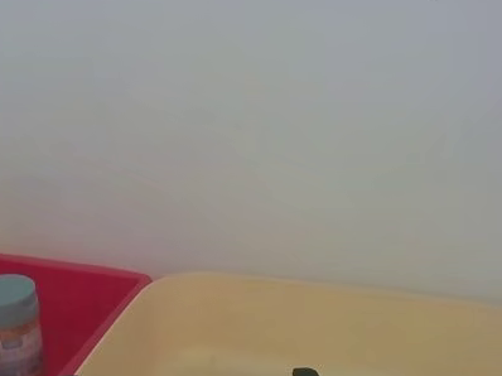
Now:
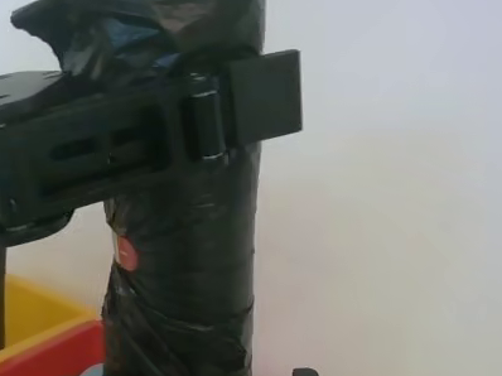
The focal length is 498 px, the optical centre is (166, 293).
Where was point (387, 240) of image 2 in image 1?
[205, 118]
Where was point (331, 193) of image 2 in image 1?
[152, 87]
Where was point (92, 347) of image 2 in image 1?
out of view
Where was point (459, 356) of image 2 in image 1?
[279, 203]
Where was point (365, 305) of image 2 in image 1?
[201, 180]
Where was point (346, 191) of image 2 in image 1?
[163, 82]
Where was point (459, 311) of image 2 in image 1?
[270, 165]
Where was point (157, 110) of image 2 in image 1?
moved
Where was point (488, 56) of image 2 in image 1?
out of view
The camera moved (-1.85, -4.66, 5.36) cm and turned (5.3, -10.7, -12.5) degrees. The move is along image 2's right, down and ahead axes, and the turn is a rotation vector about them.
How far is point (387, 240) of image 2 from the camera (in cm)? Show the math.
In image 1: (205, 118)
Lens distortion: small
Without the rotation = (205, 118) rotated by (-5.3, 10.7, 12.5) degrees = (331, 185)
Shift in x = 331 - 387 = -56 px
Pixels from centre = 331 - 166 = 165 px
Depth = (focal length * move right - pixels from centre * move ahead) / shift = (498 * (-1.85) - 165 * 5.36) / (-56) = (-921.3 - 884.4) / (-56) = -1805.7 / (-56) = 32.2 cm
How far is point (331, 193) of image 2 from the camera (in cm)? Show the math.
In image 1: (152, 87)
Lens distortion: small
Without the rotation = (152, 87) rotated by (-5.3, 10.7, 12.5) degrees = (284, 147)
Shift in x = 284 - 331 = -47 px
Pixels from centre = 284 - 166 = 118 px
Depth = (focal length * move right - pixels from centre * move ahead) / shift = (498 * (-1.85) - 118 * 5.36) / (-47) = (-921.3 - 632.48) / (-47) = -1553.78 / (-47) = 33.1 cm
